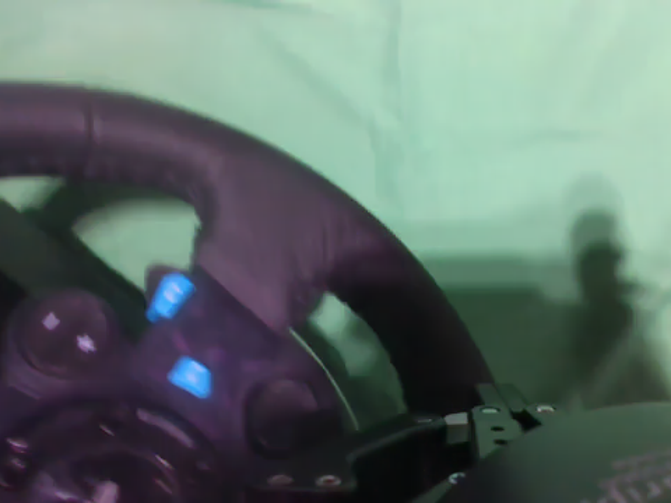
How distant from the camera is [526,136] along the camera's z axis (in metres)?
0.225

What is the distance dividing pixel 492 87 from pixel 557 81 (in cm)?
2.3

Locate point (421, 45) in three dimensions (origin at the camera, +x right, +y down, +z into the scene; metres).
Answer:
(0.031, -0.074, 0.226)

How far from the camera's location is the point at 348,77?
0.756 ft

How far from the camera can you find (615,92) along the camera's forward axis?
0.725 feet

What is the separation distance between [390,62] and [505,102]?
0.044 meters

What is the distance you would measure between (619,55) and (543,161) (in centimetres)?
4.6

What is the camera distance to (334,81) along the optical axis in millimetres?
231

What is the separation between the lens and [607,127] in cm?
22.2

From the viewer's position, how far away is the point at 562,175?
0.225m

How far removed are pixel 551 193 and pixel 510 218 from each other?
0.017 m

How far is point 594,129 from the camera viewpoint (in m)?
0.223

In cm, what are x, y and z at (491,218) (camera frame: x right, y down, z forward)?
(5.7, -1.2, 22.9)

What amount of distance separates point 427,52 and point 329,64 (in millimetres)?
36

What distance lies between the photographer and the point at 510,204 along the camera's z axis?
0.228m

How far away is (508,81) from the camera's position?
0.224m

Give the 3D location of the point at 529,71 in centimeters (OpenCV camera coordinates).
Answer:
(7.0, -6.5, 22.3)
